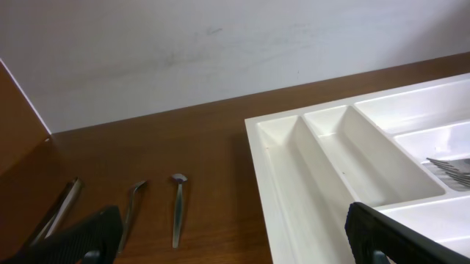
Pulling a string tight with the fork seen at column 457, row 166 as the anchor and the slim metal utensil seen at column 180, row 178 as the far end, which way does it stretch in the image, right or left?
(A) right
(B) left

B

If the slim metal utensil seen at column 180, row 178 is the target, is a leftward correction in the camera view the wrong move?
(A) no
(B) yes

A

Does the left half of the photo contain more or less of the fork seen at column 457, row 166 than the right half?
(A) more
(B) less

B

